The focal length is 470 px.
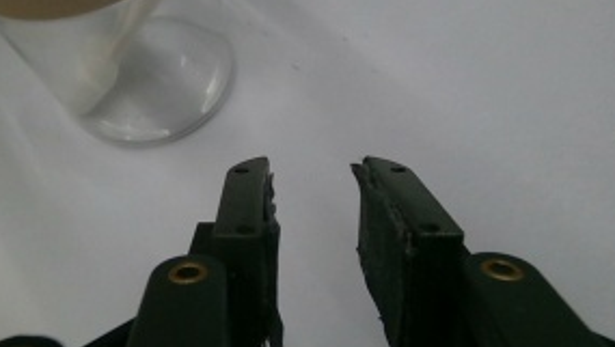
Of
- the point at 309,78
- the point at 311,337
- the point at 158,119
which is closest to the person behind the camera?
the point at 311,337

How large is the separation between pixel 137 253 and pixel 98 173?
0.132ft

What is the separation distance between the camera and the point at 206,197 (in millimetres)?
183

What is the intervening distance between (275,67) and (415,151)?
0.237 ft

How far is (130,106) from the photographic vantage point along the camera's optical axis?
17.4 cm

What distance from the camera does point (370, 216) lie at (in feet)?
0.315

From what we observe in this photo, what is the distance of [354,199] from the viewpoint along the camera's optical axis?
181 millimetres

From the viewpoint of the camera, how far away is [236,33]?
0.219 metres

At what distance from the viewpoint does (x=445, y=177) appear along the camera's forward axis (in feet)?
0.607

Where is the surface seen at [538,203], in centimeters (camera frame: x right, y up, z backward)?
(8.5, -1.1, -18.0)

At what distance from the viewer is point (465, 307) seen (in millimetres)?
70

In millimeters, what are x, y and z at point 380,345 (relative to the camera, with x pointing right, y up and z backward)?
(24, -57, -159)

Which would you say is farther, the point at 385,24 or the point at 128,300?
the point at 385,24

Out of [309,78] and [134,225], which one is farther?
[309,78]

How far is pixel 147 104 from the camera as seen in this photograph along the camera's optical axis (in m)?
0.176

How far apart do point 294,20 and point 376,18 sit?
0.126ft

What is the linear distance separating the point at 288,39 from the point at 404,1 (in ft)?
0.195

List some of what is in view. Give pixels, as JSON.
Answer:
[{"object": "jar", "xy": [111, 35]}]
